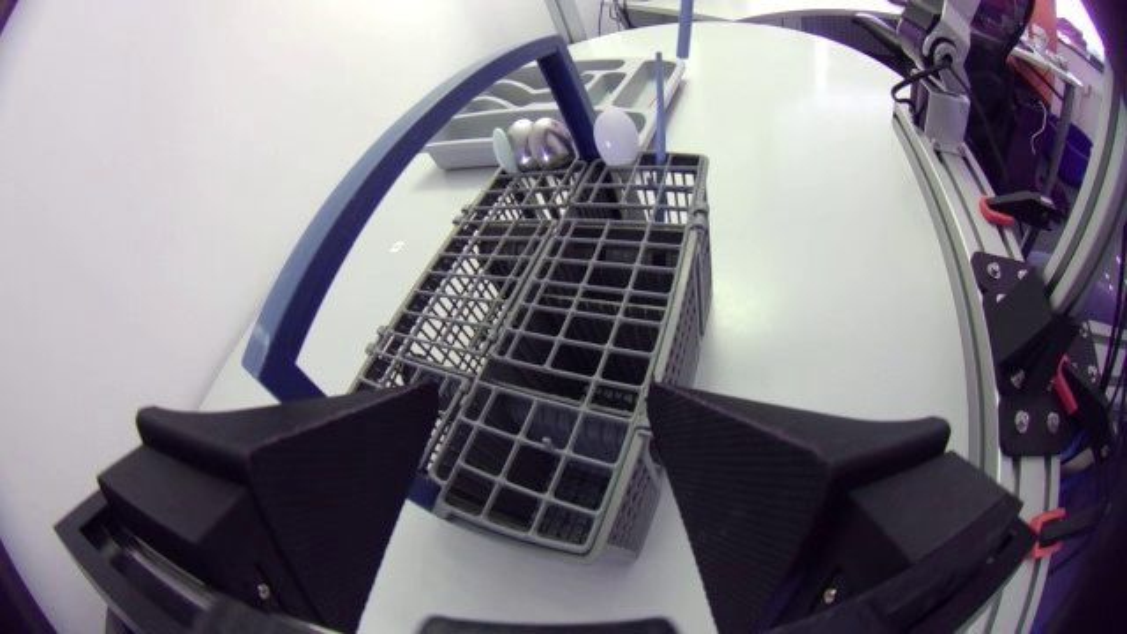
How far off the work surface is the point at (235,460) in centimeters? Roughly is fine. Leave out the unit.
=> 22
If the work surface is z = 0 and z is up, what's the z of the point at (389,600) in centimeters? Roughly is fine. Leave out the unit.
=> 0
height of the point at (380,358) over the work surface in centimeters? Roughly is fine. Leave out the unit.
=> 12
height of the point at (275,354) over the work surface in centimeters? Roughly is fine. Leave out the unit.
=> 21
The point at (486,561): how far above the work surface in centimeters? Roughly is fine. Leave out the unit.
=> 0
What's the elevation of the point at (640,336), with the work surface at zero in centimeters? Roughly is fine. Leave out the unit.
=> 11
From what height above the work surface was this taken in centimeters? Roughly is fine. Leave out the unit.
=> 25
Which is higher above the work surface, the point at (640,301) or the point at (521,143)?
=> point at (521,143)
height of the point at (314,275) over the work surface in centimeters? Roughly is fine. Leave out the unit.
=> 21
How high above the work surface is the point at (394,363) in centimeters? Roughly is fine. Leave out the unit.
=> 12
